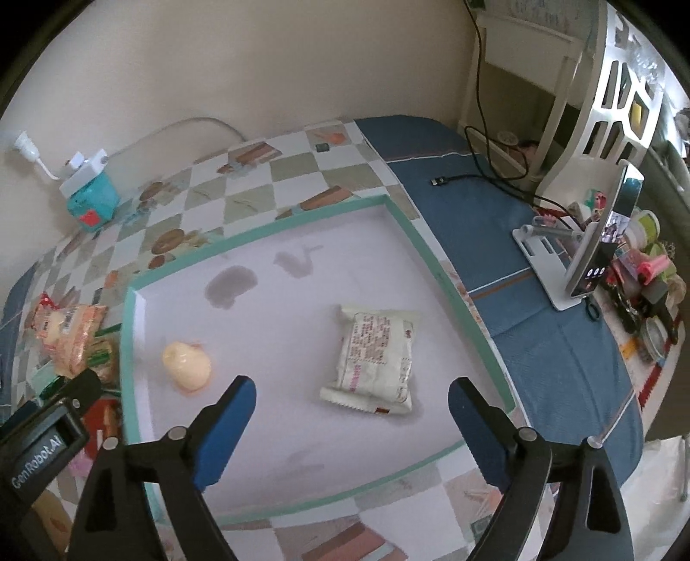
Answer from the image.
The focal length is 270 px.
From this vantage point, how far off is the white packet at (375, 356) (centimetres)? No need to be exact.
18 centimetres
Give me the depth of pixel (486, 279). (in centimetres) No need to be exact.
24 centimetres
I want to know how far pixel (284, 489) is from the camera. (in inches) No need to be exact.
6 inches
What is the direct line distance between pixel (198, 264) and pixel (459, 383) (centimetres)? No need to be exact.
25 centimetres
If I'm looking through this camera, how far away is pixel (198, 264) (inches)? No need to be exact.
9 inches
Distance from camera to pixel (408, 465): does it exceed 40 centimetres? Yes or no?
no
